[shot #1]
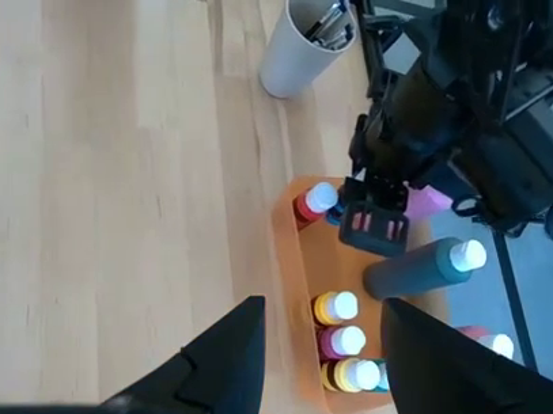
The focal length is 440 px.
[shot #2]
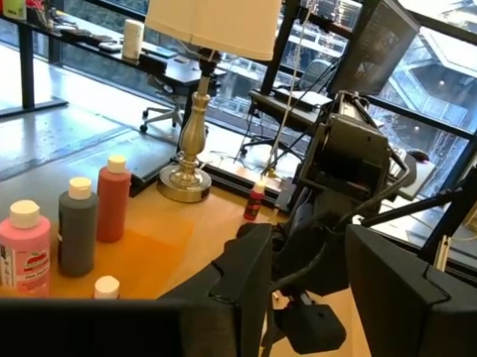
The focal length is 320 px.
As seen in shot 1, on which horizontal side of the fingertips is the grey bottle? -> right
